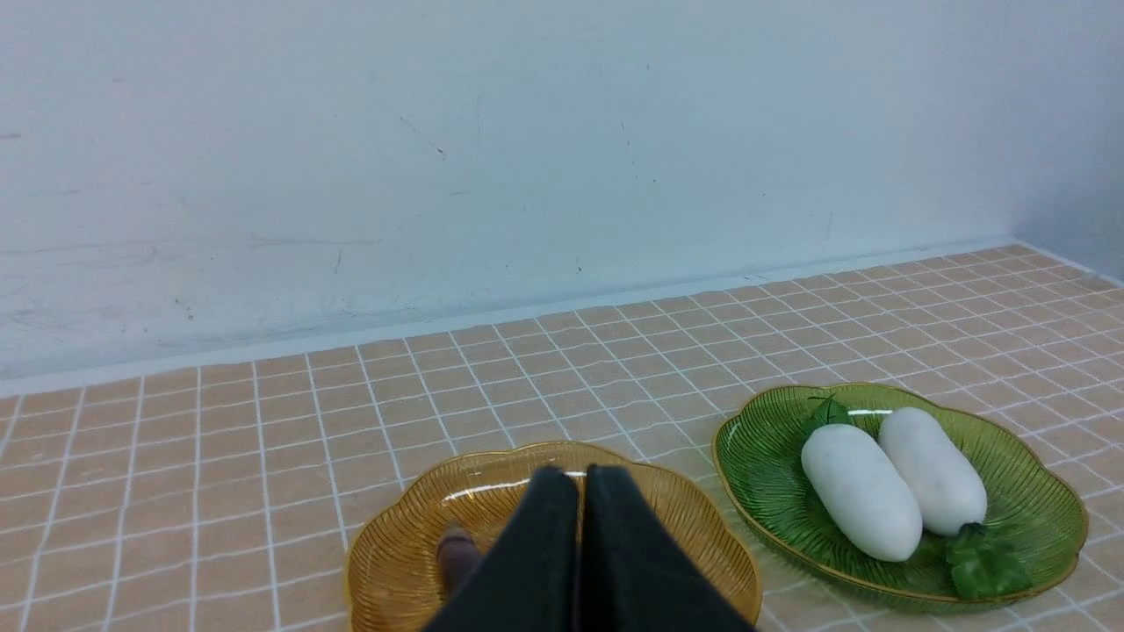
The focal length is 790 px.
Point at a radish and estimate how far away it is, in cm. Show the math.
Location: (864, 492)
Endpoints: (816, 429), (910, 555)
Apparent span = √((910 - 816)² + (555 - 429)²) = 157 px
Real span ≈ 11.3 cm
Depth = focal length × real span / apparent span = 790 × 11.3 / 157 = 56.9 cm
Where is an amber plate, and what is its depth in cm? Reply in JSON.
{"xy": [470, 490], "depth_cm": 56.5}
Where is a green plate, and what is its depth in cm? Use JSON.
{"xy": [1036, 510], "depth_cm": 59.5}
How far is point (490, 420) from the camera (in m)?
0.702
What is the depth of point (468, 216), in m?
0.835
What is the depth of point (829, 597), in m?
0.520
